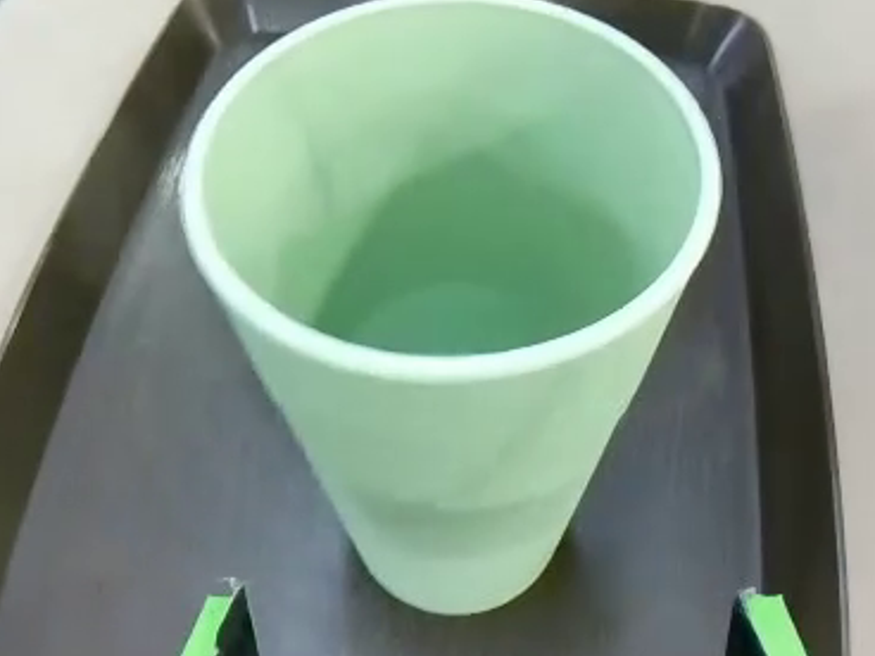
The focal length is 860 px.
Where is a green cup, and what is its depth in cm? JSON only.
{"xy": [452, 191], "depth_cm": 19.6}
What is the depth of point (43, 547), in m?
0.27
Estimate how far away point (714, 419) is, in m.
0.29
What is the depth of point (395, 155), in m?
0.18
